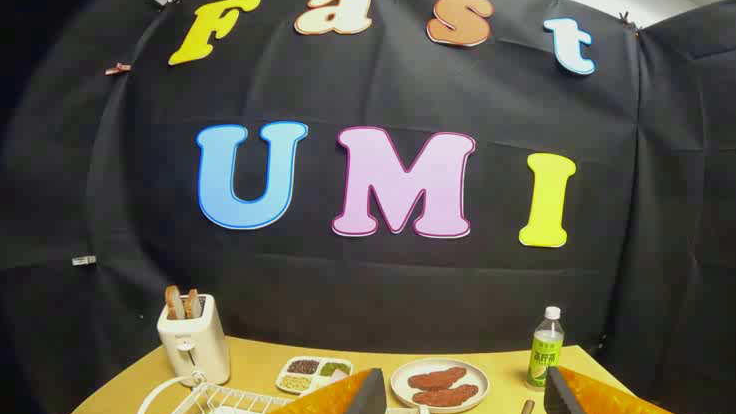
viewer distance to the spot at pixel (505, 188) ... 81.5 cm
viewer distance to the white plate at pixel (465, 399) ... 48.3 cm
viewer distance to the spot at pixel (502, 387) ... 52.7 cm
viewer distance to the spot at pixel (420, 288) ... 82.0 cm
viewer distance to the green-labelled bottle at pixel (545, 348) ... 48.0 cm
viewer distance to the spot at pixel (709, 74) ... 48.6 cm
